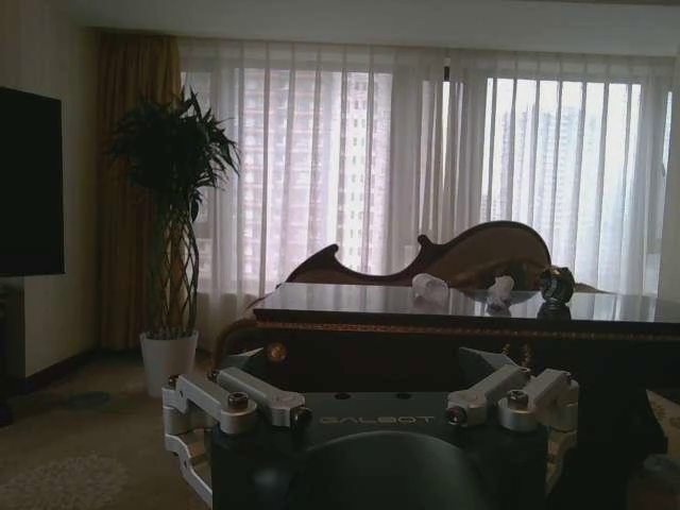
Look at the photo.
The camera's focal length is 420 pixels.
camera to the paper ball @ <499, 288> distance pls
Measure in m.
around 1.140 m
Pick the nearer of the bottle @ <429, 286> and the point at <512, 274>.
the bottle @ <429, 286>
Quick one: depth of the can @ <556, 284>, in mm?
around 1117 mm
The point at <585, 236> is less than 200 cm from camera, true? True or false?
false
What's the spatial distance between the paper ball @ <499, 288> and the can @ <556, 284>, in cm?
around 14.6 cm
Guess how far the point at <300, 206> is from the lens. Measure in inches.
around 123.7 in
